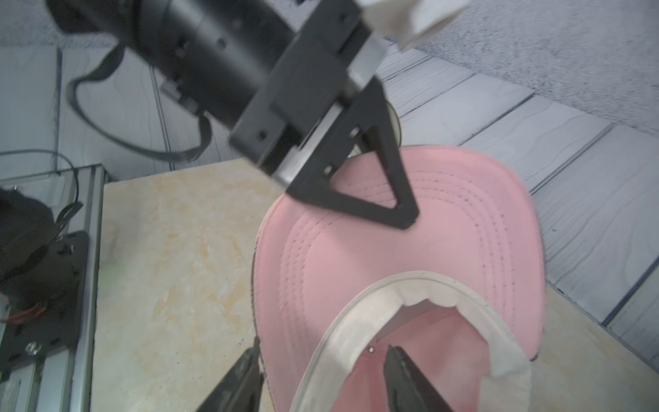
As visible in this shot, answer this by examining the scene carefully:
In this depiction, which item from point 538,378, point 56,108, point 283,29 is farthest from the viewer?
point 56,108

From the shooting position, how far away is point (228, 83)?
9.5cm

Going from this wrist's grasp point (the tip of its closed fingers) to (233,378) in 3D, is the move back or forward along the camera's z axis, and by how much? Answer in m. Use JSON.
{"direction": "back", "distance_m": 0.021}

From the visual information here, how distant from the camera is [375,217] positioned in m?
0.126

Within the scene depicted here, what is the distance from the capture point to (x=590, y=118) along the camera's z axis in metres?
0.371

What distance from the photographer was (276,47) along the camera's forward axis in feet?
0.297

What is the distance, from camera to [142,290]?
34.4 cm

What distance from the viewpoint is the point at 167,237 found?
1.347 feet

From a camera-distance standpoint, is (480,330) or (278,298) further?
(480,330)

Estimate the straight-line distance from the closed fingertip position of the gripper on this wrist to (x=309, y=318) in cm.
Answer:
3.7

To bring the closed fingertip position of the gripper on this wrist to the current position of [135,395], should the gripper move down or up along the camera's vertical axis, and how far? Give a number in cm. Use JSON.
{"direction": "down", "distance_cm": 13.8}

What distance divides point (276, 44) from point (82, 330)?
415 mm

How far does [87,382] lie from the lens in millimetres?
267

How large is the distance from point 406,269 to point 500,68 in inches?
20.97

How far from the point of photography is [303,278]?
12.9 cm

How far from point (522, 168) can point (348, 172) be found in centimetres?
50.3

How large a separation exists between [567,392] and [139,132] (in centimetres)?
85.6

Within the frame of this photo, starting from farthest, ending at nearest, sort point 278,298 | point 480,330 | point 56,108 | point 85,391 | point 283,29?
1. point 56,108
2. point 85,391
3. point 480,330
4. point 278,298
5. point 283,29

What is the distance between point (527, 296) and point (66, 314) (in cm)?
49.6

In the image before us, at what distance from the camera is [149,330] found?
1.017 feet

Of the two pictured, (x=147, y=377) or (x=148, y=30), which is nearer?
(x=148, y=30)

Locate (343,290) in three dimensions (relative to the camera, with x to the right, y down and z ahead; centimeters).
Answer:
(1.1, 4.0, 13.7)

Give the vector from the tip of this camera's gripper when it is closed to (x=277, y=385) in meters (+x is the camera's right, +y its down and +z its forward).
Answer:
(-0.026, 0.031, 0.026)

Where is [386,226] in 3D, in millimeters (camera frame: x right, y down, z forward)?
(37, 4, 138)

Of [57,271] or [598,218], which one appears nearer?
[57,271]

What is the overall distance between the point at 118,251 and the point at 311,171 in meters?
0.441

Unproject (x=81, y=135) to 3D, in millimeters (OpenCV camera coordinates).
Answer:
(-490, -159, 463)
